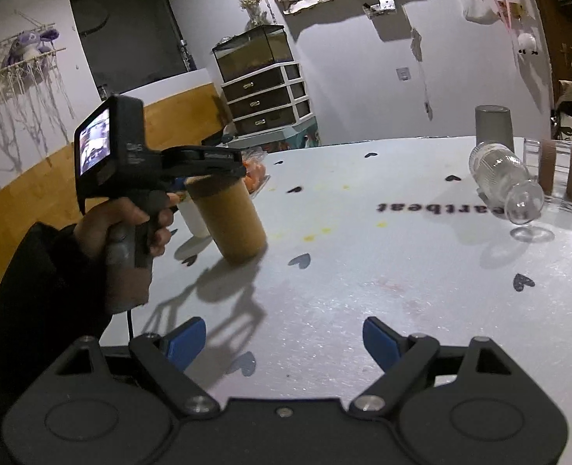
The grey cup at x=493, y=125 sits 13.0 inches from the camera.
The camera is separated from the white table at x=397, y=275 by 11.0 inches.
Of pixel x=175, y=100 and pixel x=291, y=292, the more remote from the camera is pixel x=175, y=100.
